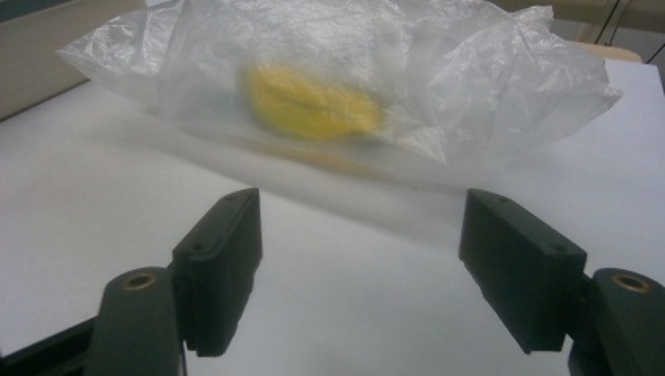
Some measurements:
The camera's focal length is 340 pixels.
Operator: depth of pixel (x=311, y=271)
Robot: roughly 7.7 inches
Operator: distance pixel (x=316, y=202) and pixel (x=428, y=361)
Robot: roughly 4.6 inches
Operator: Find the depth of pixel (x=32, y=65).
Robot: roughly 12.6 inches
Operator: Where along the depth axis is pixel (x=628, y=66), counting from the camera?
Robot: roughly 13.8 inches
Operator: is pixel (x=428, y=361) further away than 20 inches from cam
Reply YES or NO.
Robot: NO
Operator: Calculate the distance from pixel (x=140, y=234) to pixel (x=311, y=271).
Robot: roughly 4.5 inches
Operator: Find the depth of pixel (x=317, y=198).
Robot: roughly 9.3 inches
